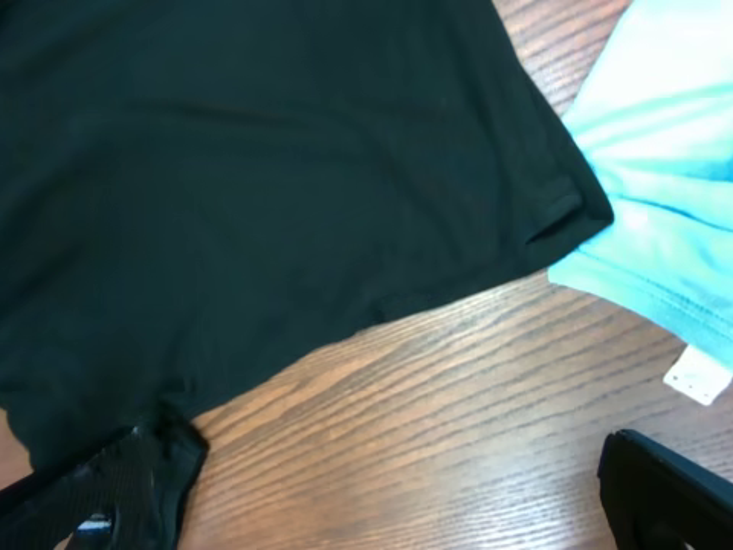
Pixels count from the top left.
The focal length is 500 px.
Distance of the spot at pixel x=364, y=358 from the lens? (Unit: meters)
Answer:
about 0.348 meters
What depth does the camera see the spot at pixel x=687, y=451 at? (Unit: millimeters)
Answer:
about 278 millimeters
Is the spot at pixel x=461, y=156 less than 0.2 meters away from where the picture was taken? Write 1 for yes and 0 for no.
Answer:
0
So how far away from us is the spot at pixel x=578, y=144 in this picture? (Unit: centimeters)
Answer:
about 27.8 centimeters
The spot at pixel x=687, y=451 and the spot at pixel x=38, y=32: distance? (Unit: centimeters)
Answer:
about 58.4 centimeters
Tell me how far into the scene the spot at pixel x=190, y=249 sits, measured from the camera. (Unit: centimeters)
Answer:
about 39.1 centimeters
